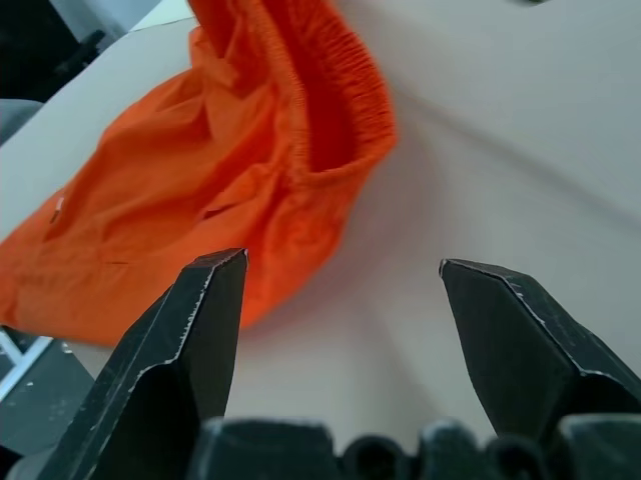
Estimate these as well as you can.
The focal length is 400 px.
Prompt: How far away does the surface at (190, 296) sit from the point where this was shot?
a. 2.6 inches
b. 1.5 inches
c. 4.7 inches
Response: a

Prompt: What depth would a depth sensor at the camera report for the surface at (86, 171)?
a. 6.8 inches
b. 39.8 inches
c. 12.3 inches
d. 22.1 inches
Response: c

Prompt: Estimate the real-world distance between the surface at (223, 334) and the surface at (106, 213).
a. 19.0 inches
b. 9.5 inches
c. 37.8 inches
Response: b

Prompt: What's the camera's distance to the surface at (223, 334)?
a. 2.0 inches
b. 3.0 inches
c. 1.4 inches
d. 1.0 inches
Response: b

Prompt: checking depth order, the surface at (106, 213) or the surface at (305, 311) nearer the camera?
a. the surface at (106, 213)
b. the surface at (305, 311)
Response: b

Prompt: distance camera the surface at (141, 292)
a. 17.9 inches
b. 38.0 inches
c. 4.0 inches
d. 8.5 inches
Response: d

